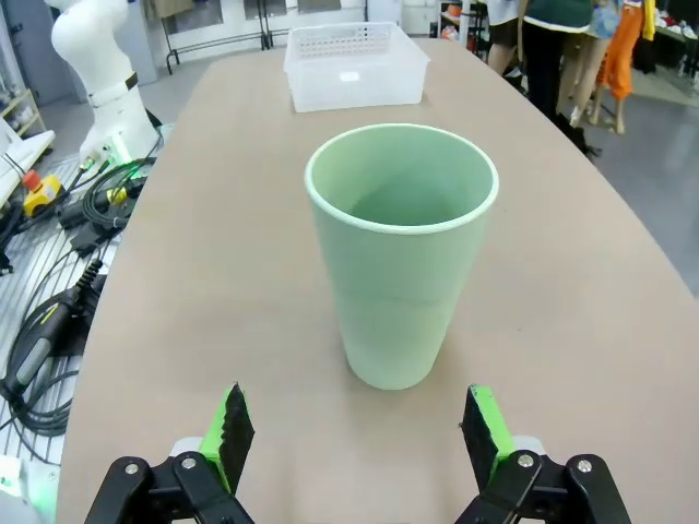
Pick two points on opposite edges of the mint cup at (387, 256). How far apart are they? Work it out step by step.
Physical span ≈ 7.4 cm
Edges: (328, 271), (483, 234)
Span in pixels = √((483 − 328)² + (271 − 234)²) = 159 px
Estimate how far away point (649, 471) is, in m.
0.204
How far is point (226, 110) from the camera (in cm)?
59.0
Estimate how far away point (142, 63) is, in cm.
292.8
